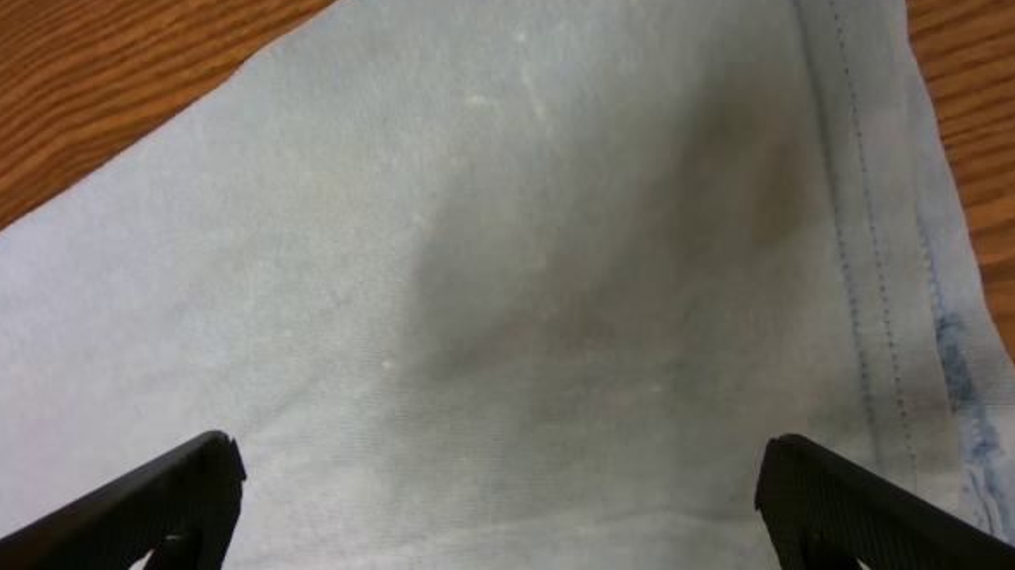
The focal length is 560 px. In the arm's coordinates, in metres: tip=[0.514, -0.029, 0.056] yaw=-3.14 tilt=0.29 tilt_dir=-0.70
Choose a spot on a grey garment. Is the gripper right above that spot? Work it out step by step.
Grey garment: pixel (533, 249)
Where the gripper would land: (549, 337)
Offset right in the image ≈ -0.005 m
Offset up in the image ≈ 0.024 m
Image right, in the arm's axes = (cos(yaw), sin(yaw)) = (cos(-3.14), sin(-3.14)) = (-1.000, -0.002)
Image up, in the arm's axes = (-sin(yaw), cos(yaw)) = (0.002, -1.000)
Move = offset right × image right + offset up × image up = -0.005 × (-1.000, -0.002) + 0.024 × (0.002, -1.000) = (0.005, -0.024) m
Goal = tip + move = (0.514, -0.029) + (0.005, -0.024) = (0.519, -0.053) m
Distance to move = √(0.005² + (-0.024)²) = 0.025 m
Lined up (within 0.02 m)? 0.025 ≥ 0.02, so no
